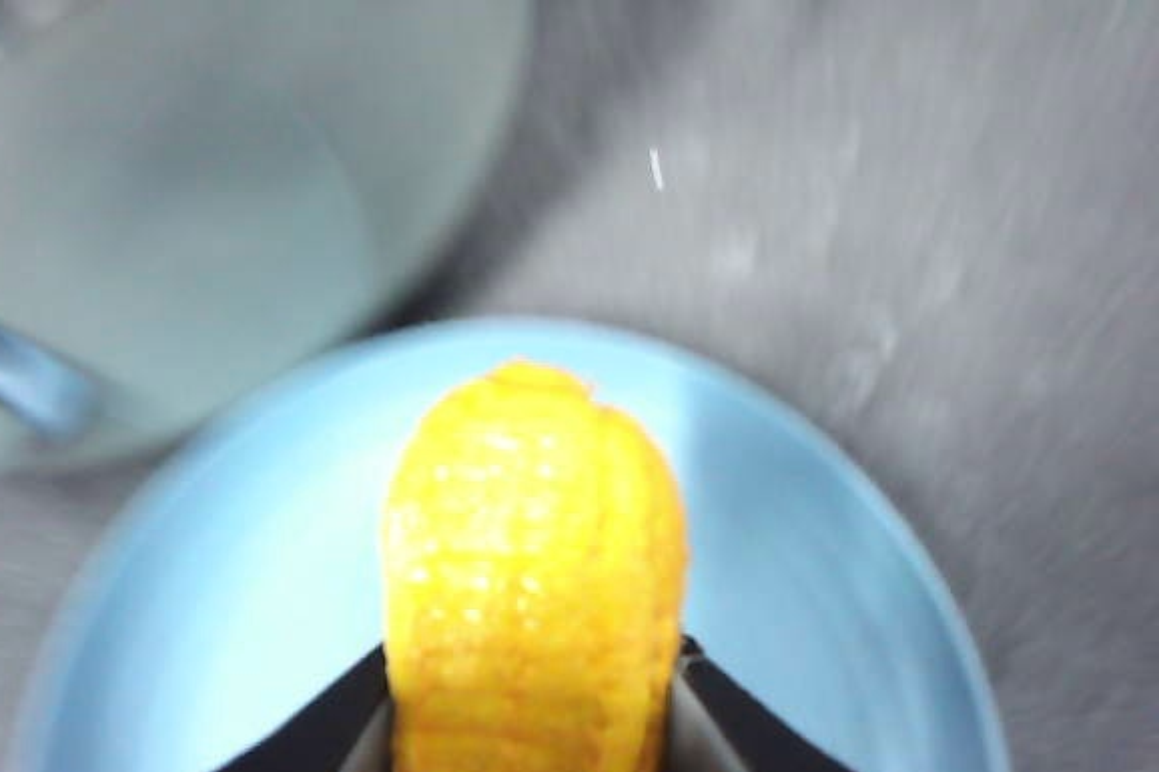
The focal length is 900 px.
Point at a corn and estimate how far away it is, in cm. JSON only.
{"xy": [532, 546], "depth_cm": 9.9}
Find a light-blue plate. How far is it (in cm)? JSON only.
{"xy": [225, 600], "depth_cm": 22.1}
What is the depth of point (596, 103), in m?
0.256
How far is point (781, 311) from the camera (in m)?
0.225
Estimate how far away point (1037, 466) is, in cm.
20.3
